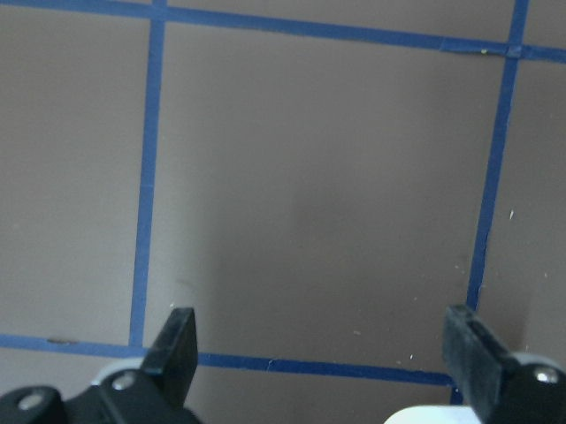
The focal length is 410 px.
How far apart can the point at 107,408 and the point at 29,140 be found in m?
0.25

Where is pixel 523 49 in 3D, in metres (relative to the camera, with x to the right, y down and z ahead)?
(0.159, -0.110, 0.281)

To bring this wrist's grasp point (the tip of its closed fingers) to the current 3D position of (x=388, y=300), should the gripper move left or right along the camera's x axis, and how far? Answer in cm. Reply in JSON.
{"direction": "right", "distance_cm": 5.9}

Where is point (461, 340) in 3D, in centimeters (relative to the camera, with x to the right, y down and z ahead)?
(5.2, 4.0, 12.6)

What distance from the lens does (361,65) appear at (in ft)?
0.92

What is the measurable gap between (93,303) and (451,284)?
0.26 metres

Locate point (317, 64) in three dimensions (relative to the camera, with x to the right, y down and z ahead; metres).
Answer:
(0.018, -0.099, 0.280)

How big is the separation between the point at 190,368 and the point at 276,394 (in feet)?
0.61

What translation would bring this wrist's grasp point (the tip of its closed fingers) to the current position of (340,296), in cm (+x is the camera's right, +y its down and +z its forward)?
(2.5, 2.2, 13.6)

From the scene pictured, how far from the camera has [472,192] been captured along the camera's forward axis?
29.0 centimetres

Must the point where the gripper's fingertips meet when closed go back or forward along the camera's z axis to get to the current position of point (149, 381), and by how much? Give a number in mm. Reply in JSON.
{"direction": "back", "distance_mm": 59}

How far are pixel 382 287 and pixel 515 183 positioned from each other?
11.8 cm

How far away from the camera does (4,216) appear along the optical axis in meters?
0.29

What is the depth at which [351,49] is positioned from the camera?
279mm

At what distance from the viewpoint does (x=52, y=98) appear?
0.915 ft

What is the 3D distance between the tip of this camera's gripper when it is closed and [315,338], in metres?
0.15

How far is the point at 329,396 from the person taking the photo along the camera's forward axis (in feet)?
0.99

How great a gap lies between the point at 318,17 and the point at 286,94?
0.06 meters

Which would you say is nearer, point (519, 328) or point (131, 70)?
point (131, 70)

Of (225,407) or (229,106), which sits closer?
(229,106)

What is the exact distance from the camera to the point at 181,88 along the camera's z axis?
0.28m

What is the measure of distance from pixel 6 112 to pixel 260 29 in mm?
181

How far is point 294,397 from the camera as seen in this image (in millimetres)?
302

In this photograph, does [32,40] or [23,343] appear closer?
[32,40]

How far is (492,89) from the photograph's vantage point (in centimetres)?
28.3
